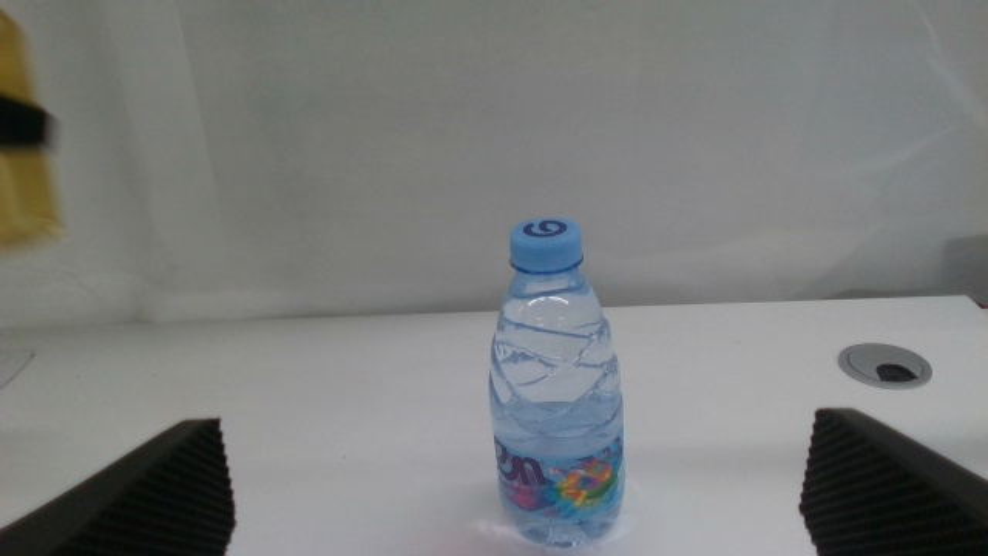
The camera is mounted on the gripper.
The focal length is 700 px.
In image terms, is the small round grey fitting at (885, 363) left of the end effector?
No.
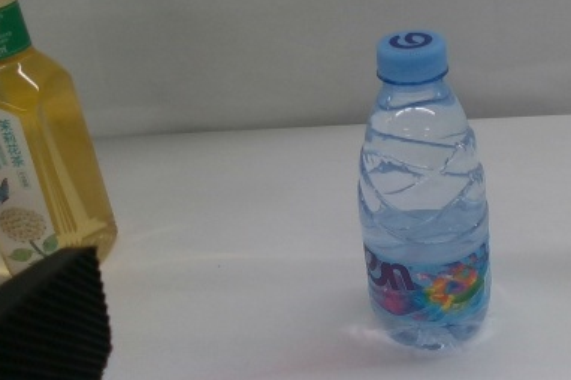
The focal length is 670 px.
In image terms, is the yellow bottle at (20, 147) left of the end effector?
Yes.
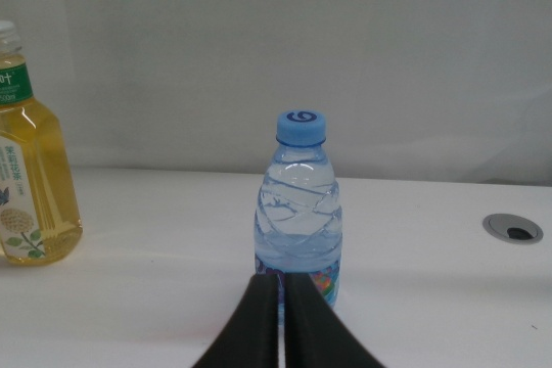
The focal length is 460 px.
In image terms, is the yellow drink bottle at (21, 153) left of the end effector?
Yes.
